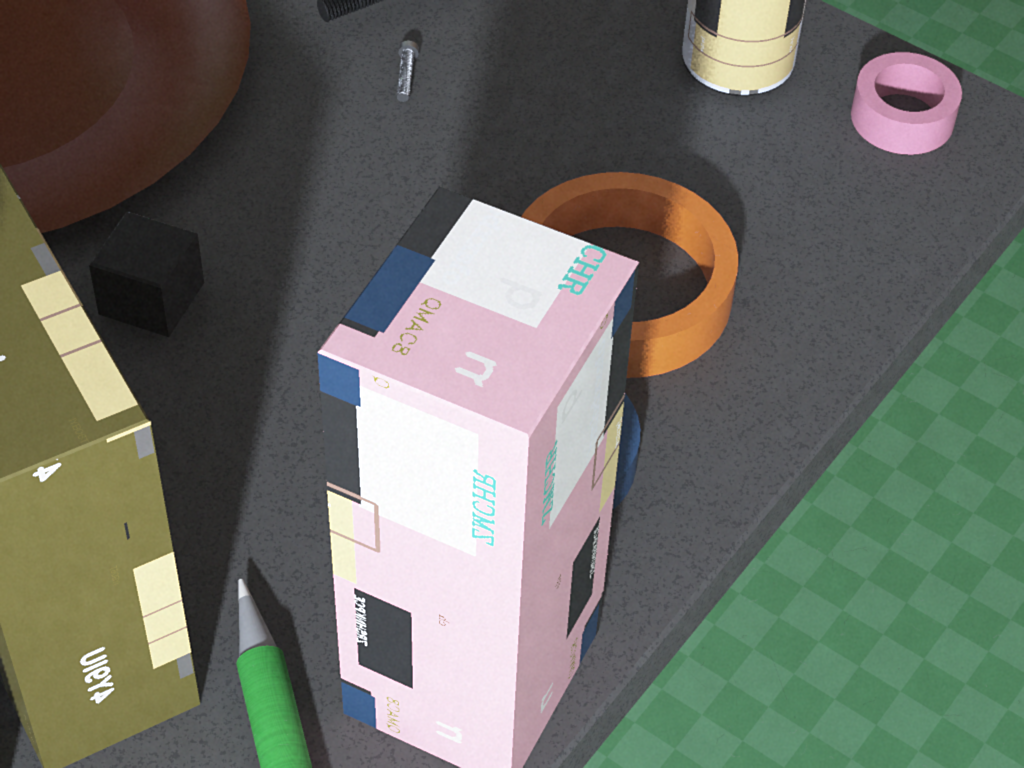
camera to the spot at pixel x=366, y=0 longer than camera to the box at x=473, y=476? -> Yes
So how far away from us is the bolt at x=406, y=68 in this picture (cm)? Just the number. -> 96.6
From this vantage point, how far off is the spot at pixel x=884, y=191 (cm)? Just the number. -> 93.4
